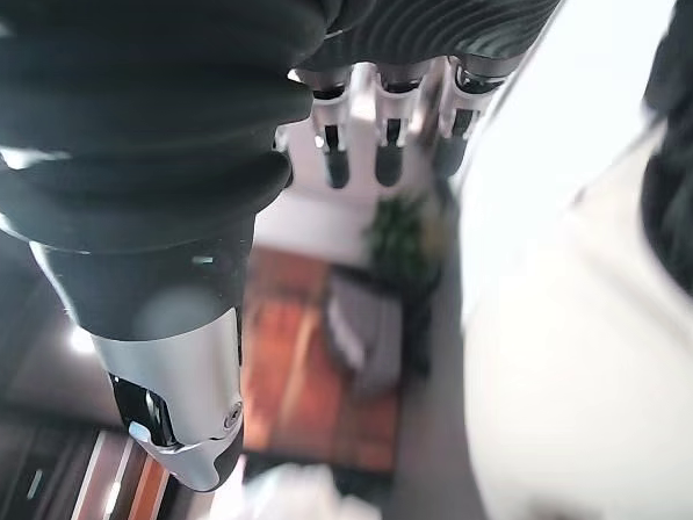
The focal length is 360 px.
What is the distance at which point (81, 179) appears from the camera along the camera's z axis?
6.1 cm

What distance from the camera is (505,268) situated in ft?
2.077

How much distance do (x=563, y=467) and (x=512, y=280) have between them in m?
0.272

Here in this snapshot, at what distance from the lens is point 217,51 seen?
5.2 centimetres

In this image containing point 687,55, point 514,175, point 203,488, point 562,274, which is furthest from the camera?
point 514,175

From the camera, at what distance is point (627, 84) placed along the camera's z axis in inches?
18.15

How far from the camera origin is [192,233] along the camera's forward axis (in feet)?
0.240

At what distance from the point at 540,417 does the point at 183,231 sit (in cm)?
54.9

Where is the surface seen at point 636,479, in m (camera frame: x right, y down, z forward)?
(0.285, 0.216, 0.356)

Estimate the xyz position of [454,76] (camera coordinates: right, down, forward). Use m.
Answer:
(0.031, -0.053, 0.109)

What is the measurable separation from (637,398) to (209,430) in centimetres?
40.9

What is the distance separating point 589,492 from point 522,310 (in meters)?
0.241

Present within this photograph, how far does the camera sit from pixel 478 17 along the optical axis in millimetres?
76

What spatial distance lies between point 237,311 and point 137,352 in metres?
0.029

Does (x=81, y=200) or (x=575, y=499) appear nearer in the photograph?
(x=81, y=200)

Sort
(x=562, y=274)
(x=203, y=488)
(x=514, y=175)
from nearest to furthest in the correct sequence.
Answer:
(x=203, y=488), (x=562, y=274), (x=514, y=175)

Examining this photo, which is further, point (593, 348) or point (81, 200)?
point (593, 348)

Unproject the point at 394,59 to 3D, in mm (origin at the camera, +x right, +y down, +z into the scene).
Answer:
(11, -47, 89)

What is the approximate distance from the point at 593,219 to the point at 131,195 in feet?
1.733

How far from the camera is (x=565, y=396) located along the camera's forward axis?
448 millimetres

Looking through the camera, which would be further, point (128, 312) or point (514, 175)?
point (514, 175)

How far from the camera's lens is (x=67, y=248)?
71mm

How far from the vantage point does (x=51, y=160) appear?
6.0cm
